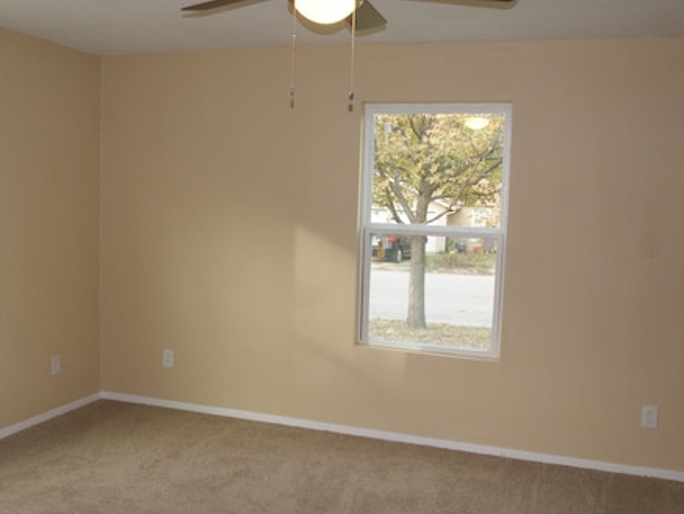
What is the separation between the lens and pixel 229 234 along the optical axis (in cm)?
461

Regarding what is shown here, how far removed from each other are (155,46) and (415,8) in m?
1.77

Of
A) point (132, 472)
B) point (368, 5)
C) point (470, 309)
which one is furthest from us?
point (470, 309)

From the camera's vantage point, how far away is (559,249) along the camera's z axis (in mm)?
4087

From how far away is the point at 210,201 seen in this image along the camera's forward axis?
463 centimetres

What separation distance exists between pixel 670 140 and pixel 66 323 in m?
3.72

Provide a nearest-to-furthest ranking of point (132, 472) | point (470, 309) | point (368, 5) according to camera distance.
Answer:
point (368, 5), point (132, 472), point (470, 309)

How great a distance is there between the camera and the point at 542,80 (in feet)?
13.3

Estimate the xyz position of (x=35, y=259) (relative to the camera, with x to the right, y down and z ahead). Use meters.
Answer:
(-1.87, 0.01, 4.26)

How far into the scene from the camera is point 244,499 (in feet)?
11.2

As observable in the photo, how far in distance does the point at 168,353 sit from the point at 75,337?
24.4 inches

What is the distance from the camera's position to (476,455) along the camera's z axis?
420 cm

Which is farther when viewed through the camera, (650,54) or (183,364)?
(183,364)

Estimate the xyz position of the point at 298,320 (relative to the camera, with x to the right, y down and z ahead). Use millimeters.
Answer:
(-278, 399, 4522)

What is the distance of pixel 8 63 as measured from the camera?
3.95 m

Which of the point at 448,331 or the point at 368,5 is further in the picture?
the point at 448,331

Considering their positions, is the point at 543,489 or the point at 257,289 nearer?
the point at 543,489

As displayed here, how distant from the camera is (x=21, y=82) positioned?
405cm

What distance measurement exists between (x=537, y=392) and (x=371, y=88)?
1.99 meters

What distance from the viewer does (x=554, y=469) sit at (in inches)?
159

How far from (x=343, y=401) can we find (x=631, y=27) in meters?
2.58

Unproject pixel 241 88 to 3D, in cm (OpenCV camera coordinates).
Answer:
(-63, -106, 450)

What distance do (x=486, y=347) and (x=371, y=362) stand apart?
26.8 inches
